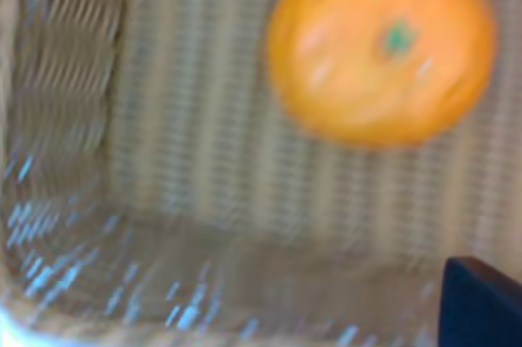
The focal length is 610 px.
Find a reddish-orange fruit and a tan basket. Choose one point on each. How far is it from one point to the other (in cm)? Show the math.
Reddish-orange fruit: pixel (383, 34), depth ≈ 19.4 cm
Tan basket: pixel (151, 210), depth ≈ 25.4 cm
Difference in the image plane ≈ 10.0 cm
Depth difference = 25.4 - 19.4 = 6.0 cm
Total distance = √(difference in the image plane² + depth difference²) = √(10.0² + 6.0²) = 11.7 cm
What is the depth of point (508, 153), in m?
0.24
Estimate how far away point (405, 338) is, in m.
0.20
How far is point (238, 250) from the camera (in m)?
0.24
